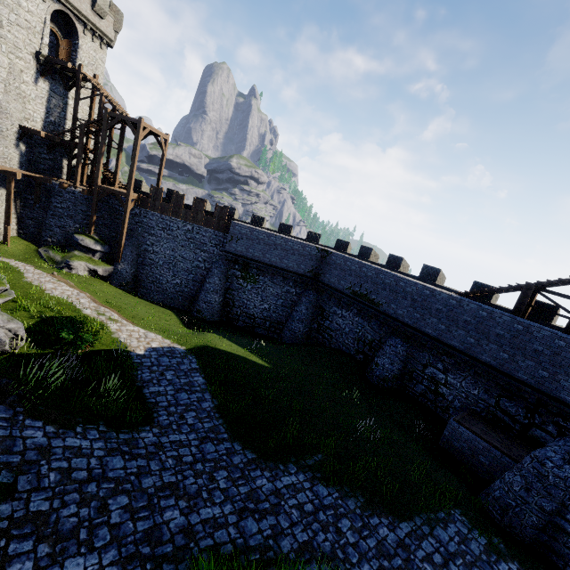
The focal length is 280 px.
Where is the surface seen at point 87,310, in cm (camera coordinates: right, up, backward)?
(-1109, -143, -1602)

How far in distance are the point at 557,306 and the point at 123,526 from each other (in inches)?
825

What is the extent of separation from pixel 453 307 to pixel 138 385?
1586cm

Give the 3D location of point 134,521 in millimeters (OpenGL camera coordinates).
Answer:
(-3484, -5458, -6578)

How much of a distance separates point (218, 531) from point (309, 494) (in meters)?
3.10

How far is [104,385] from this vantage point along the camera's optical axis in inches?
428

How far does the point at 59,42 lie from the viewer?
84.4 feet

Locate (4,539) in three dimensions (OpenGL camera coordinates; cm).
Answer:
(-529, -480, -538)

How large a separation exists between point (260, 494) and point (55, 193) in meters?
28.7

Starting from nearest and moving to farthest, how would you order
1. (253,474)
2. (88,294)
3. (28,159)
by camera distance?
(253,474) → (88,294) → (28,159)

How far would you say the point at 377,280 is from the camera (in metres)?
19.2

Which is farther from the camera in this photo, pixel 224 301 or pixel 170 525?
pixel 224 301

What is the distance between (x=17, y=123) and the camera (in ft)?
75.0

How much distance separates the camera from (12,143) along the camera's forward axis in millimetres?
22859

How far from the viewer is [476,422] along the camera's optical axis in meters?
13.8

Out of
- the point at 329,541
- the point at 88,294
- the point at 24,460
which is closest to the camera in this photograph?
the point at 24,460

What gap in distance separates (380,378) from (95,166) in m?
29.7

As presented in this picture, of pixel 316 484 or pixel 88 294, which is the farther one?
pixel 88 294

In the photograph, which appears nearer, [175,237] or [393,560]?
[393,560]

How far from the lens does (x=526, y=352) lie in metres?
13.0

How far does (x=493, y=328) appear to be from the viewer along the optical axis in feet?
46.1

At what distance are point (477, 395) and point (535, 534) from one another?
599cm

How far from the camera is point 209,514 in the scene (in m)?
7.37
